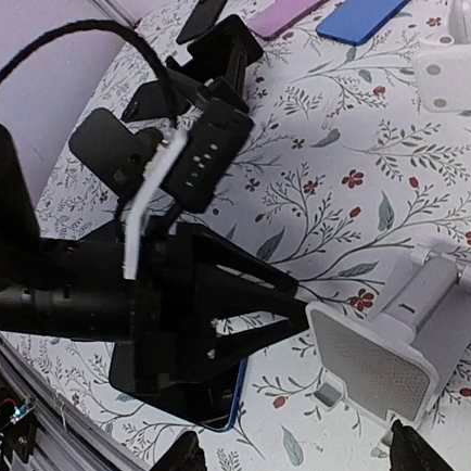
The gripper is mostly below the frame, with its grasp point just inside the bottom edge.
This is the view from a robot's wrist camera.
Only counting the approach direction, the phone at 357,21 is forward of the fingertip plane by 0.348 meters.
The side-to-side move that centers the gripper on the phone at 357,21 is 0.070 meters right.
Relative to where the jaws point in the wrist view, the phone at 357,21 is 0.173 meters up.
